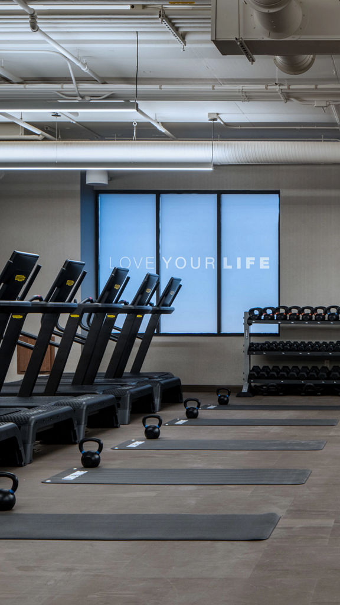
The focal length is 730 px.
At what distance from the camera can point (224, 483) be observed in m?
4.88

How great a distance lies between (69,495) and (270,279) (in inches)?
311

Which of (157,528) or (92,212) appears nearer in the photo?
(157,528)

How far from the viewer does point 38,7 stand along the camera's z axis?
21.2ft

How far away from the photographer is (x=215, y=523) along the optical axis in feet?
12.7

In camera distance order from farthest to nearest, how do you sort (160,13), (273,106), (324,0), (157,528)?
(273,106) > (160,13) > (324,0) > (157,528)

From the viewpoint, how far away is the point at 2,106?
7.92 metres

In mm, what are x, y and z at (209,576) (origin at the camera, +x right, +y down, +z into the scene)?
(167, 1149, 3057)

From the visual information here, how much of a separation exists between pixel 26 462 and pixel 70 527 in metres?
1.85

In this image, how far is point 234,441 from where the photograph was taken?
6.69 metres

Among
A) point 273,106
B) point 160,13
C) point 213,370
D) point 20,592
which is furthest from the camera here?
point 213,370

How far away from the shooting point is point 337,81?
29.0ft

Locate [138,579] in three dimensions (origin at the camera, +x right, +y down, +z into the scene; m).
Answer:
(-0.13, 1.15, 3.02)

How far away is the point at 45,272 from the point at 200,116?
145 inches

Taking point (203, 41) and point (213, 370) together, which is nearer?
point (203, 41)

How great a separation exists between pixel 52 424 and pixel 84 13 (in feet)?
12.0

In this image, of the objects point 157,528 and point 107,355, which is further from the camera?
point 107,355

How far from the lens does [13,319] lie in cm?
640

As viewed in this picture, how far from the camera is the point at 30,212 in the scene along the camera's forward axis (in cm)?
1211

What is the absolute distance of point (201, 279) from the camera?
1207 cm

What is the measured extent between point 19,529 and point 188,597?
1.28 meters

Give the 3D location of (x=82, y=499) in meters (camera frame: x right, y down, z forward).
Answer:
(-0.53, 1.20, 4.45)

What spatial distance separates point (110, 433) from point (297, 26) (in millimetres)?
4182
